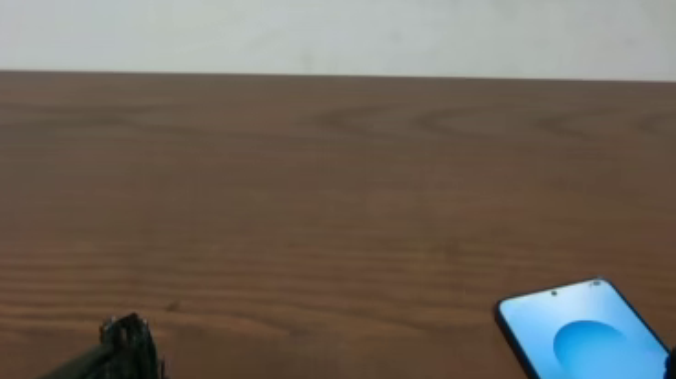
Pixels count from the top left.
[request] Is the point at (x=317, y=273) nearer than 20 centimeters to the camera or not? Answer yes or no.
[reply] no
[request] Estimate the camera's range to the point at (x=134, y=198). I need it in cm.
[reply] 44.4 centimeters
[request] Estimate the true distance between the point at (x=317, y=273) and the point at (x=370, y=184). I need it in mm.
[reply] 106 millimeters
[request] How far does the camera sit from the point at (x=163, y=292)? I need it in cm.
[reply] 36.1 centimeters
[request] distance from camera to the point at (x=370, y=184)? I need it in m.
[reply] 0.452 meters
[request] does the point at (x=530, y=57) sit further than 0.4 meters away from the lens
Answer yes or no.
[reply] yes
